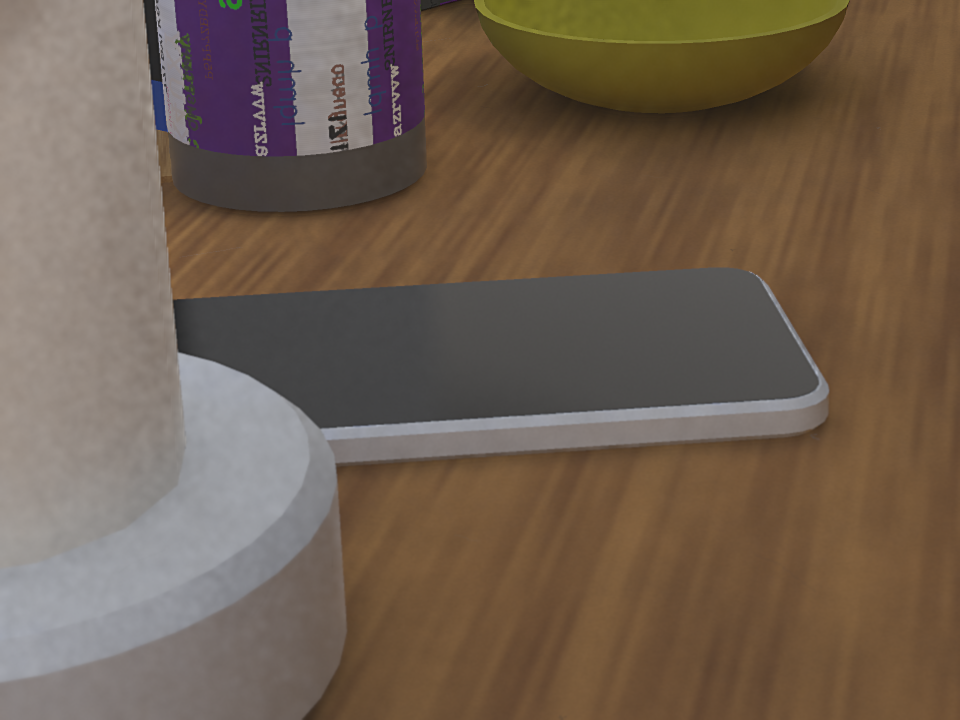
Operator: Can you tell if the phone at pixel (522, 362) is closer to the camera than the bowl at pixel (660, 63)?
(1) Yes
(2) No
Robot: (1) Yes
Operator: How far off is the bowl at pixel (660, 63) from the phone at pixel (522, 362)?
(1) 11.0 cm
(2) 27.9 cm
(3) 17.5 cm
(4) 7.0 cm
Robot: (3) 17.5 cm
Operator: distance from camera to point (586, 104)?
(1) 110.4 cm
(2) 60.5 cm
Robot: (2) 60.5 cm
